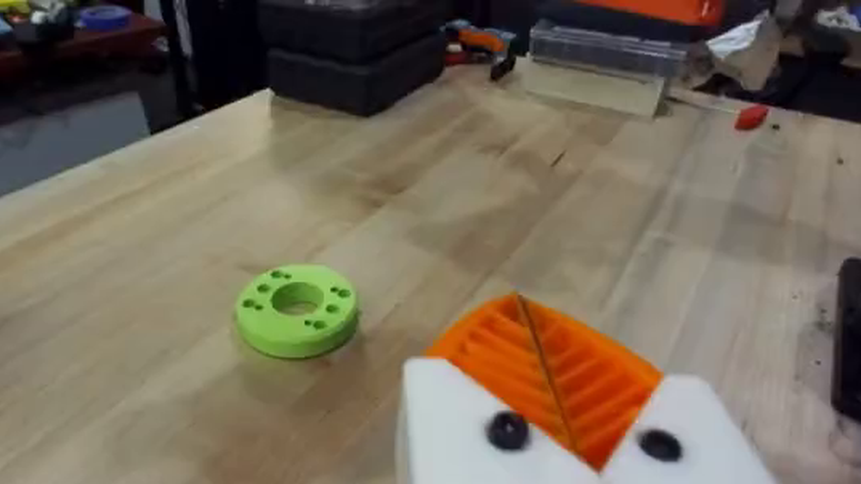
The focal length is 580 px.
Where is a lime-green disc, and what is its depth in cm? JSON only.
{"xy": [297, 302], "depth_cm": 44.6}
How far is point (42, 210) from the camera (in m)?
0.56
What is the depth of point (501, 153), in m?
0.67
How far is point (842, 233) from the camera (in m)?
0.55
